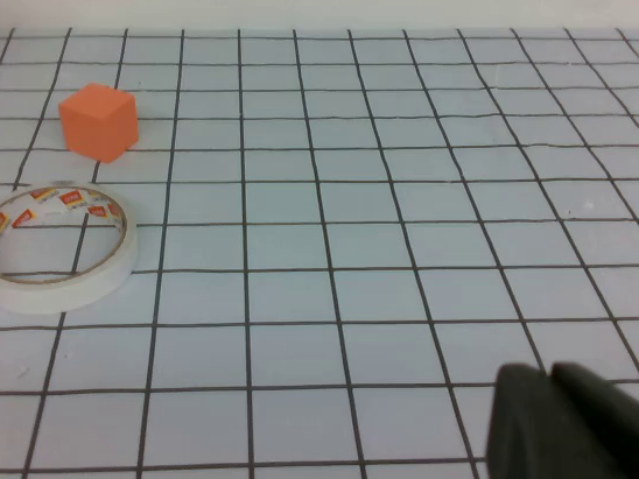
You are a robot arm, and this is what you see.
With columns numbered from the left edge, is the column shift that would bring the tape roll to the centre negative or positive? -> positive
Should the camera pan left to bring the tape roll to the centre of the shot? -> yes
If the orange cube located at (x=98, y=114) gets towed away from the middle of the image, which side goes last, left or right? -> right
